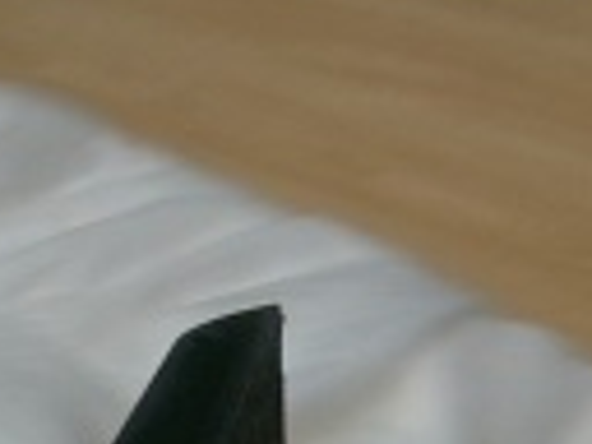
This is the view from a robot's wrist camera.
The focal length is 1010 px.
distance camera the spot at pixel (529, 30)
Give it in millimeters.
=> about 451 millimetres
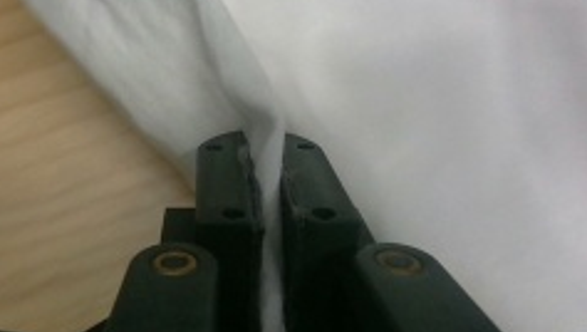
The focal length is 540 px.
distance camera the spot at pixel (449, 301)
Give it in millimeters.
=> about 69 millimetres
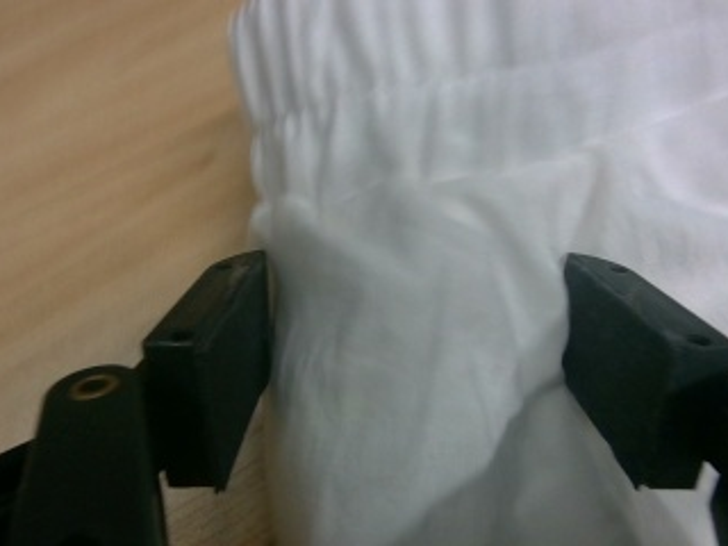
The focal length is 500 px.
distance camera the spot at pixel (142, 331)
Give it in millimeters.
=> about 117 millimetres
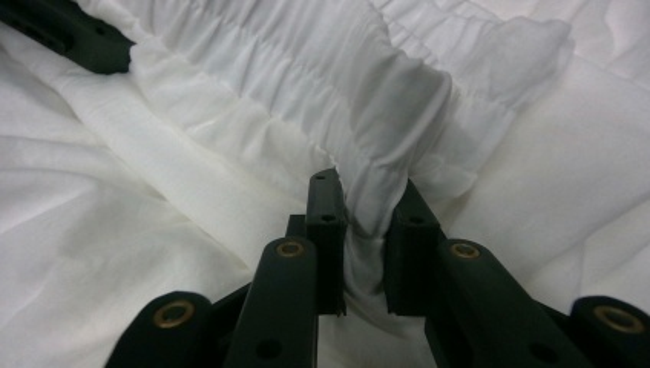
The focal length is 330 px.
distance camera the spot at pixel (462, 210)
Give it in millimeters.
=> about 115 millimetres
